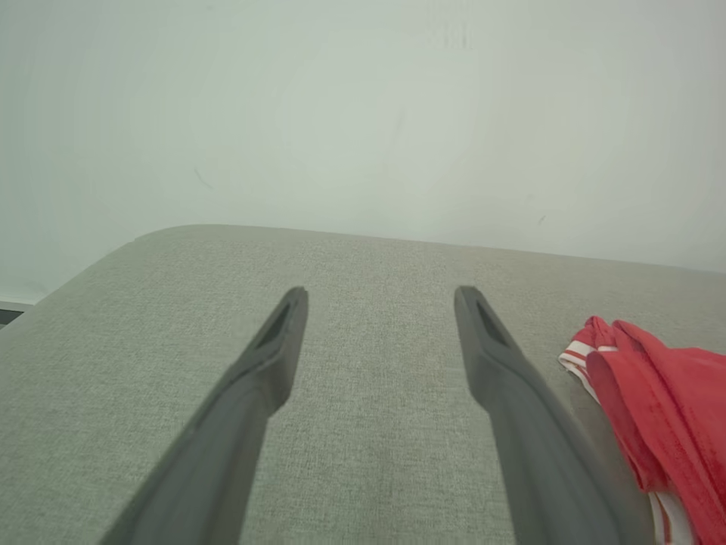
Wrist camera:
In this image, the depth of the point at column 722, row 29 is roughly 19.4 inches.
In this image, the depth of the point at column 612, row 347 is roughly 9.5 inches.
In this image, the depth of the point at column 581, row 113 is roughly 21.9 inches.
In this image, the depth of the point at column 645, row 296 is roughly 14.8 inches.
